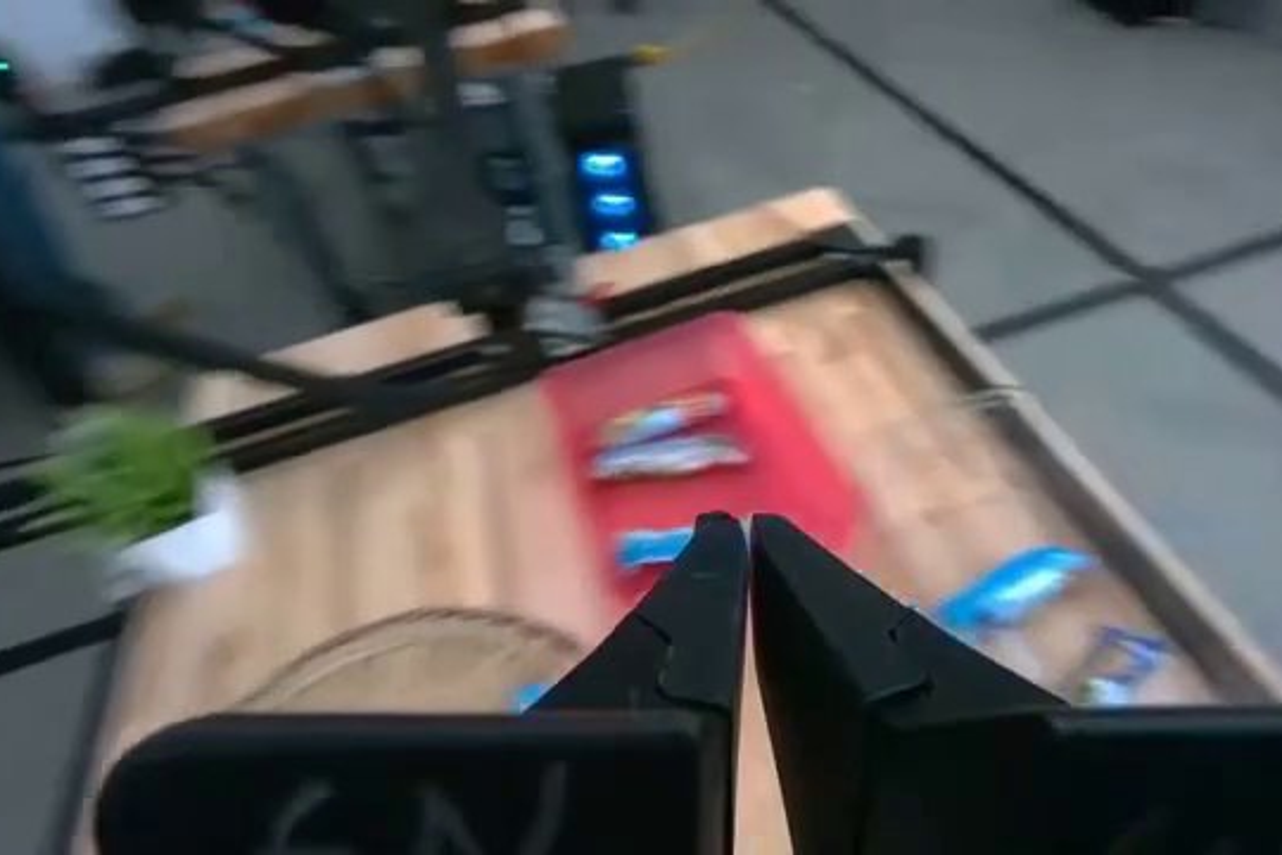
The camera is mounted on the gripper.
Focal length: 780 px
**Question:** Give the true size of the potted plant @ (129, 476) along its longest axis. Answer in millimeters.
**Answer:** 157 millimeters

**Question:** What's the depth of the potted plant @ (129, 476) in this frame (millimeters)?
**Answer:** 566 millimeters

